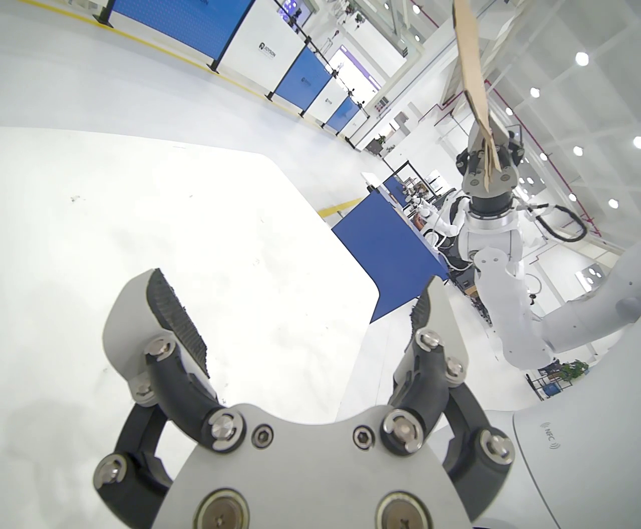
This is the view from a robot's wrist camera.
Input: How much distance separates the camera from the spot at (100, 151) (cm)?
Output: Looking through the camera, the spot at (100, 151) is about 34.9cm away.
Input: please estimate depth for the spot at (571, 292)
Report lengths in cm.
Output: From where the picture was taken, the spot at (571, 292) is about 500.9cm away.
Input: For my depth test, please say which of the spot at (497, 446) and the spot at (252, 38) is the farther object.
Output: Measured from the camera, the farther of the spot at (497, 446) and the spot at (252, 38) is the spot at (252, 38).
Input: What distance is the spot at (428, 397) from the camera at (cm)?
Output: Along the camera's viewing axis, the spot at (428, 397) is 7.2cm out.
